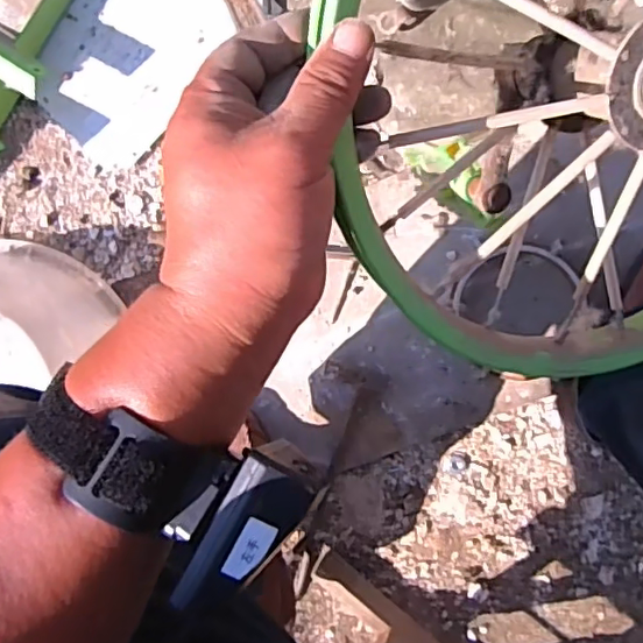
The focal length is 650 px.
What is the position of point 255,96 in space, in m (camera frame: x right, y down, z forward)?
(-0.028, -0.099, 0.277)

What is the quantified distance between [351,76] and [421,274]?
1.712 feet

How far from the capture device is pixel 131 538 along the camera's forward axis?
0.250 m

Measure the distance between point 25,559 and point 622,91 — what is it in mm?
308

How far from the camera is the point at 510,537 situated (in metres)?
0.764

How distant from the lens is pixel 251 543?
255 mm

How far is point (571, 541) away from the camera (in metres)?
0.772

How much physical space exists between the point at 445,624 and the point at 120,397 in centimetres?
66.8

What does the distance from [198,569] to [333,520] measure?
0.551 m

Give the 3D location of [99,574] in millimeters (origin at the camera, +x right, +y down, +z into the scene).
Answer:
(-81, 91, 247)

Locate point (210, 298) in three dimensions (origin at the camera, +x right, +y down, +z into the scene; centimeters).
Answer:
(-4.1, -0.9, 24.0)

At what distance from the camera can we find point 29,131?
0.755 metres

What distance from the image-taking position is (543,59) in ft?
1.077

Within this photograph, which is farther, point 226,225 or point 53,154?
point 53,154

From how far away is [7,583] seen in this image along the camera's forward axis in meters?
0.237

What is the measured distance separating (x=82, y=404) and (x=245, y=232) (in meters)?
0.087

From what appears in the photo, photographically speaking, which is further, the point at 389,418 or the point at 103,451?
the point at 389,418

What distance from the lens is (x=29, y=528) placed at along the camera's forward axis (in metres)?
0.240

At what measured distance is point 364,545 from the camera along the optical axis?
78.8 centimetres

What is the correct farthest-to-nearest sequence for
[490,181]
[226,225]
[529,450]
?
[529,450]
[490,181]
[226,225]

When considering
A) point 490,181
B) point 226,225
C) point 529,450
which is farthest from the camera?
point 529,450

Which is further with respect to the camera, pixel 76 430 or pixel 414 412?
pixel 414 412

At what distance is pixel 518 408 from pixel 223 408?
558 mm
